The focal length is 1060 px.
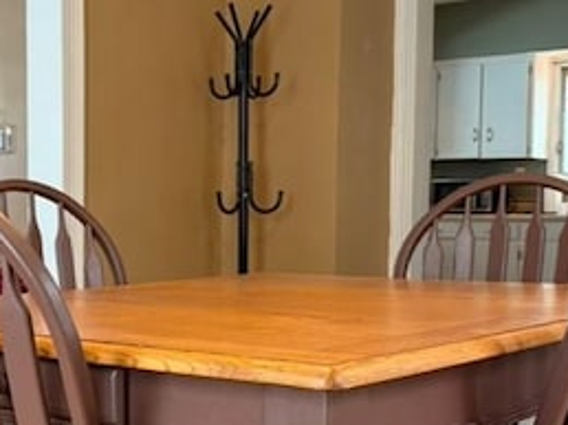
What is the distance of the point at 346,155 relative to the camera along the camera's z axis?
4.08 meters

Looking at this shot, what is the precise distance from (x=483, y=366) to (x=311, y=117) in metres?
2.76

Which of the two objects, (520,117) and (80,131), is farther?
(520,117)

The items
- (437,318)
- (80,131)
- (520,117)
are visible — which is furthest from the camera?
(520,117)

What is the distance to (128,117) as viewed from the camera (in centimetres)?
387

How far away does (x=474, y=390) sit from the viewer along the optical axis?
4.49ft

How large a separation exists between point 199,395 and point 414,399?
0.25m

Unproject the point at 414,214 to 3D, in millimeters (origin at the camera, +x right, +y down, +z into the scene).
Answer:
(508, 13, 4355)

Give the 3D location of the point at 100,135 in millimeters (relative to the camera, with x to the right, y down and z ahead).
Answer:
(-651, -275, 3755)

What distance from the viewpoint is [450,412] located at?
1.32 meters

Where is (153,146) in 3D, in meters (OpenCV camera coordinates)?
(-0.49, -0.25, 3.98)

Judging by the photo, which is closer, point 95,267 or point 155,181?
point 95,267

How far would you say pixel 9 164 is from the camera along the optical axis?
5.72 meters

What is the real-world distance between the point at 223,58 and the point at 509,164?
4769 millimetres

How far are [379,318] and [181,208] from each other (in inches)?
104

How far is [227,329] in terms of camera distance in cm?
142

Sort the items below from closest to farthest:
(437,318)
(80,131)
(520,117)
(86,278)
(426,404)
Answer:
1. (426,404)
2. (437,318)
3. (86,278)
4. (80,131)
5. (520,117)

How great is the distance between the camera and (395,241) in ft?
14.2

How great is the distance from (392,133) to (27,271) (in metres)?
3.32

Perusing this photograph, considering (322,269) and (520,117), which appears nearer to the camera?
(322,269)

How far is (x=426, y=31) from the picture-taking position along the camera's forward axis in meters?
4.35

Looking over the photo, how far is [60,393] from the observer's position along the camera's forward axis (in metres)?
1.32

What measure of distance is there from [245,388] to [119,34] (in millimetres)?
2838
